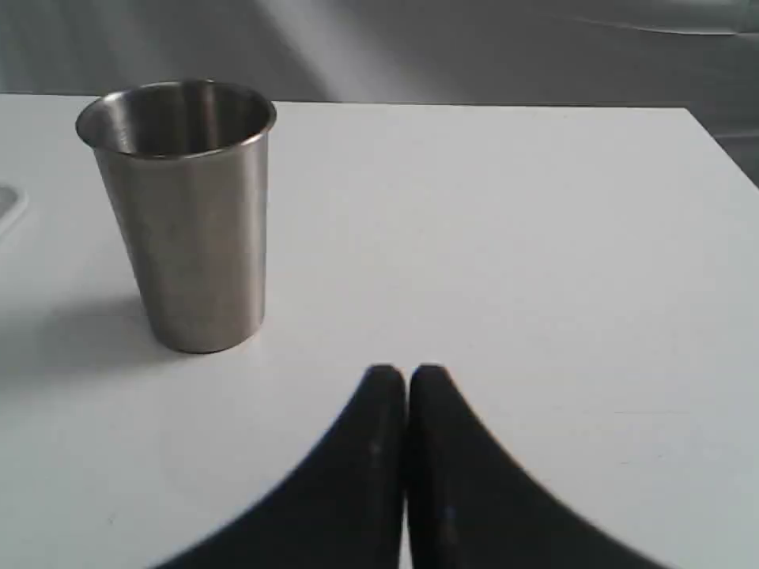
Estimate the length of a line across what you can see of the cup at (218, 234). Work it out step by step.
Physical span ≈ 13.8 cm
Edges: (161, 83), (255, 330)
Apparent span = √((255 - 161)² + (330 - 83)²) = 264 px
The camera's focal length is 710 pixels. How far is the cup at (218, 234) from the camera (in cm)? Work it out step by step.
Distance from the camera = focal length × physical span / apparent span = 710 × 13.8 / 264 = 37.1 cm
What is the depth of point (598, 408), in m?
0.37
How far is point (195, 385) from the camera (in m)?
0.36
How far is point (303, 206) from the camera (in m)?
0.52
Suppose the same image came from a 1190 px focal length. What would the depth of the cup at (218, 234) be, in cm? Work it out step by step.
Distance from the camera = focal length × physical span / apparent span = 1190 × 13.8 / 264 = 62.2 cm
